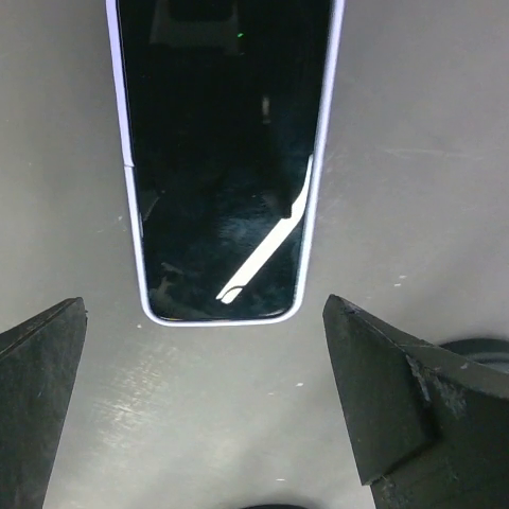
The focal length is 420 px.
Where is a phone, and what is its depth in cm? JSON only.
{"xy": [224, 82], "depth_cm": 14.1}
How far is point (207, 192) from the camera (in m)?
0.163
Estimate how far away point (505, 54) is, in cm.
15.0
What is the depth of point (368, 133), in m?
0.164
